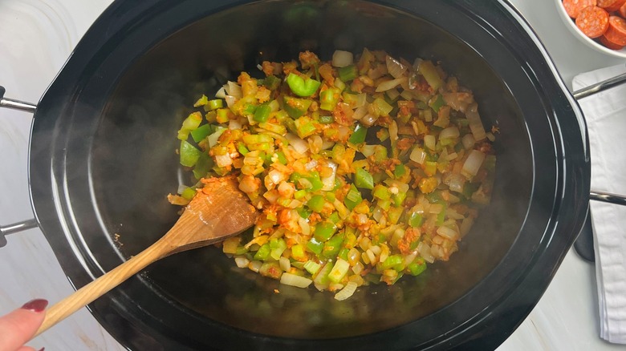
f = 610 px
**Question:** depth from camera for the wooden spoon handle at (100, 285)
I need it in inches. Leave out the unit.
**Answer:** 13.8

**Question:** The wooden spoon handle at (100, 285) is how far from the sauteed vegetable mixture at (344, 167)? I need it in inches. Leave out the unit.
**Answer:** 7.7

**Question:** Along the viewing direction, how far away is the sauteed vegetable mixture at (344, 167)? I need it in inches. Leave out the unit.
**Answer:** 18.1

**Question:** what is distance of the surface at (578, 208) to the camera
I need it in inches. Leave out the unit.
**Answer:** 14.5

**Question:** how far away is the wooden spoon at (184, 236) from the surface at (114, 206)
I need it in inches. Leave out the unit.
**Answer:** 2.1

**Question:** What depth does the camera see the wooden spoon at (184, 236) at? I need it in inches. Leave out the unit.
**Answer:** 15.8

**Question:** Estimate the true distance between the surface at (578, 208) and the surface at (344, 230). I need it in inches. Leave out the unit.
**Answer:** 6.6

